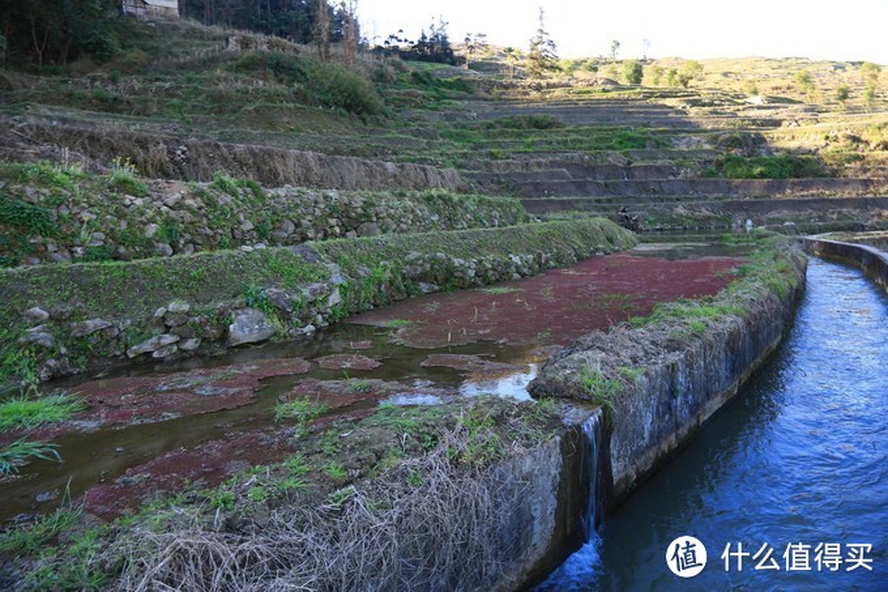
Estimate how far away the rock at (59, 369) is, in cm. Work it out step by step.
Opposite edges: (39, 375), (74, 368)
Real size ~ 36.6 cm
Apparent size = sqrt((74 - 39)**2 + (375 - 368)**2) = 36 px
Focal length ~ 560 px
Distance = focal length * real size / apparent size = 560 * 36.6 / 36 = 569.3 cm
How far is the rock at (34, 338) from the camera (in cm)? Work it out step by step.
Opposite edges: (18, 338), (54, 345)
Real size ~ 37.7 cm
Apparent size = sqrt((54 - 18)**2 + (345 - 338)**2) = 37 px
Distance = focal length * real size / apparent size = 560 * 37.7 / 37 = 570.6 cm
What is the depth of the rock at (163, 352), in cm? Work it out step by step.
Opposite edges: (152, 357), (178, 347)
Real size ~ 32.1 cm
Apparent size = sqrt((178 - 152)**2 + (357 - 347)**2) = 28 px
Distance = focal length * real size / apparent size = 560 * 32.1 / 28 = 642.0 cm
